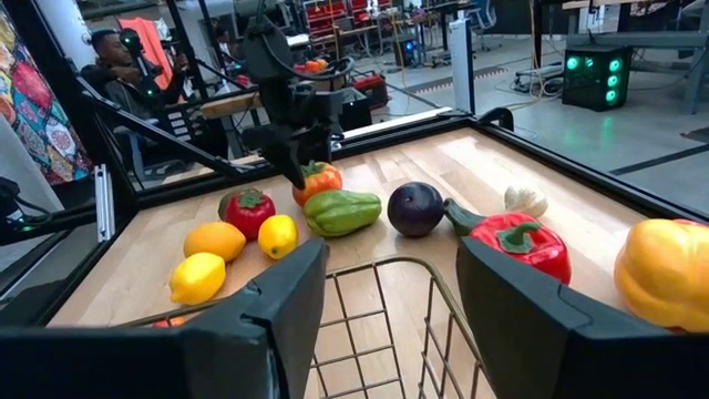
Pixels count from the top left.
Question: Put a dot at the midpoint of the garlic and the green pepper near [340, 211]: is the green pepper near [340, 211] to the dot's left or right?
Answer: Left.

Question: If the gripper and the garlic were listed in the camera's left-to-right order, would the garlic come last?
Answer: Yes.

Question: Which of the yellow pepper near [660, 276] or the garlic would a ball rolled straight from the camera at constant speed take longer to hit, if aimed at each in turn?
Answer: The garlic.

Question: Starting at the yellow pepper near [660, 276] in the picture, which direction, right or left, leads horizontally to the green pepper near [340, 211]?
Answer: Left.

Question: Sorting objects by depth in ascending order, with depth measured from the camera, which comes first, the garlic or the yellow pepper near [660, 276]?
Answer: The yellow pepper.

